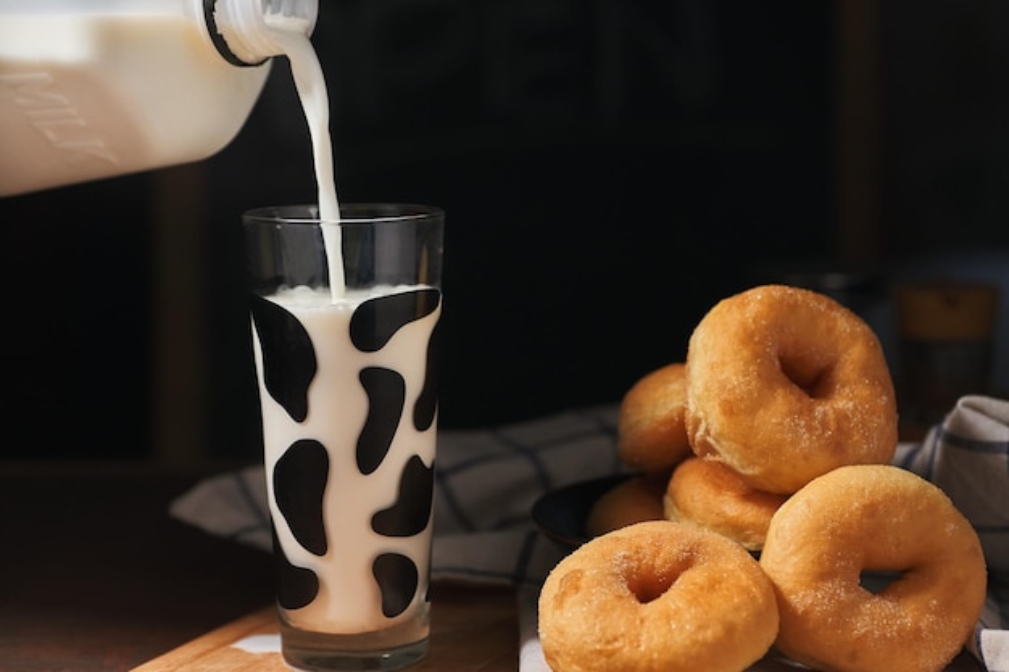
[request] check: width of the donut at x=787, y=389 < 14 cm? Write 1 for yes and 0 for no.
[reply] 1
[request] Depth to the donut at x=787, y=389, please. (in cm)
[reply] The image puts the donut at x=787, y=389 at a depth of 79.4 cm.
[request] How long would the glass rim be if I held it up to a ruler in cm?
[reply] Lengthwise, the glass rim comes in at around 7.4 cm.
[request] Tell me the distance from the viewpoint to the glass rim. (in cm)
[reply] From where the picture was taken, the glass rim is about 84.0 cm away.
